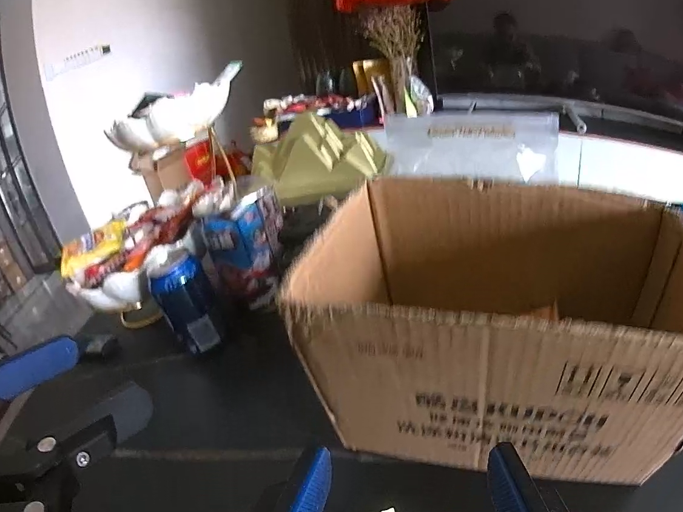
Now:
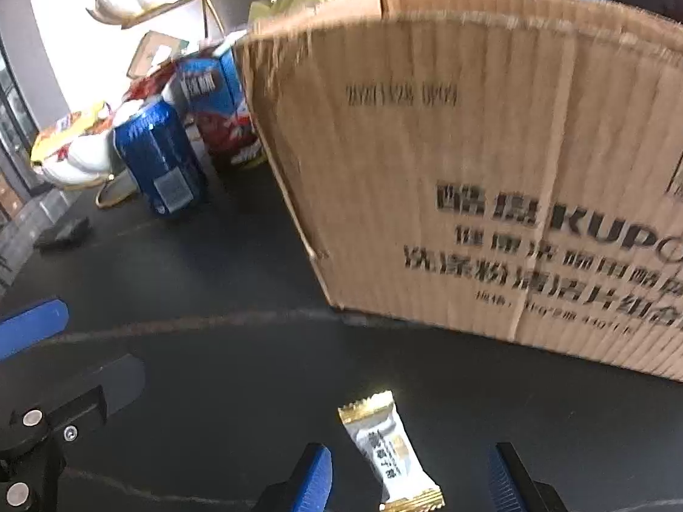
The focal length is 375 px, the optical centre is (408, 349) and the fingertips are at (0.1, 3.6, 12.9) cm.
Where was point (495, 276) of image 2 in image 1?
[457, 436]
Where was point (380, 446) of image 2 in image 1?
out of view
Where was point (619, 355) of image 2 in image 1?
[554, 473]
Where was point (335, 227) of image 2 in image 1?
[350, 407]
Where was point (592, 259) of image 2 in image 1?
[517, 427]
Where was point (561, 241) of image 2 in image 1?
[495, 419]
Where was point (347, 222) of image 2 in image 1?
[358, 406]
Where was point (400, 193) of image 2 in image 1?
[393, 396]
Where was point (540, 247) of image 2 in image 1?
[483, 422]
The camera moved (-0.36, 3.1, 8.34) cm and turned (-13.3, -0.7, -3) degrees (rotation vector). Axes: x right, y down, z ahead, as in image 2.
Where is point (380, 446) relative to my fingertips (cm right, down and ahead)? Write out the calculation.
Same point in image 1: out of view, so can't triangulate
Depth ≈ 15.5 cm
Right of the camera = (x − centre x) × depth ÷ focal length = (380 − 408) × 15.5 ÷ 375 = -1.2 cm
Down from the camera = (y − centre y) × depth ÷ focal length = (446 − 349) × 15.5 ÷ 375 = 4.0 cm
From the fingertips = (right, down, depth) − fingertips = (-1.2, 4.0, 15.5) − (0.1, 3.6, 12.9) = (-1.3, 0.4, 2.6) cm
Between the fingers? no
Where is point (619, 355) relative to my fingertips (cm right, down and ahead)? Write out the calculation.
Same point in image 1: (554, 473)
Lens distortion: too large to triangulate
Depth ≈ 16.1 cm
Right of the camera ≈ 10.2 cm
Down from the camera ≈ 0.3 cm
From the fingertips = (right, down, depth) − fingertips = (10.2, 0.3, 16.1) − (0.1, 3.6, 12.9) = (10.1, -3.3, 3.2) cm
Between the fingers? no
